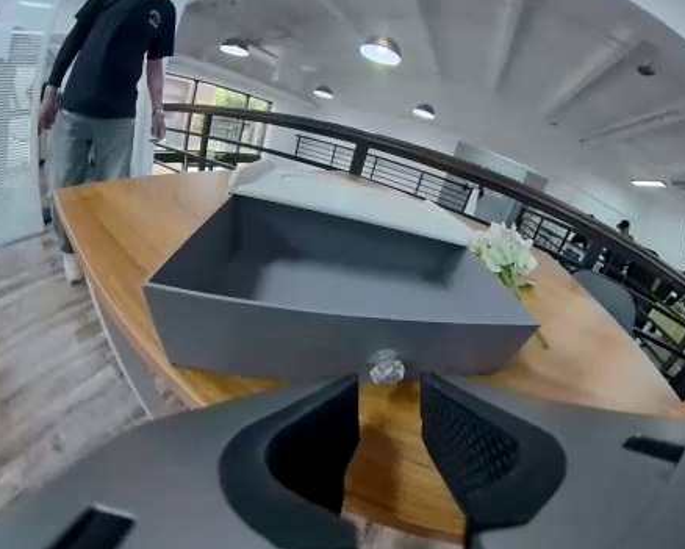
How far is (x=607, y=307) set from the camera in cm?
60.3

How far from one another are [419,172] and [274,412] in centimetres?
632.6

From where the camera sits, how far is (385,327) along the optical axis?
0.398ft

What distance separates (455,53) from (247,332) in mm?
6147

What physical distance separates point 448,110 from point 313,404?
6782 mm

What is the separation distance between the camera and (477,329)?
0.124 m

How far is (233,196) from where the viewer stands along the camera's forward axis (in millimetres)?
199

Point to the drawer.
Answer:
[337,308]

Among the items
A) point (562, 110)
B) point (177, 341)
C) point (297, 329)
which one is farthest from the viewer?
point (562, 110)

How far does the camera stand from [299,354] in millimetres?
127

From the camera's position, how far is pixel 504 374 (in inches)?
6.76

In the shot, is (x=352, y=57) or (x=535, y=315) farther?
(x=352, y=57)

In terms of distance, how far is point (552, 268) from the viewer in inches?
22.97

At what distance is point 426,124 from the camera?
5222 mm

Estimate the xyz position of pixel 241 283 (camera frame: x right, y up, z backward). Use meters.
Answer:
(-0.084, -0.008, -0.197)

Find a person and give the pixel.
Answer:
(111, 68)

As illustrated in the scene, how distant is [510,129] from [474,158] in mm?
1229

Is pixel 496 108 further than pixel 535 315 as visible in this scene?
Yes

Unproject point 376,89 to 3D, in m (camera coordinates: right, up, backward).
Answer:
(0.693, 4.848, -5.179)
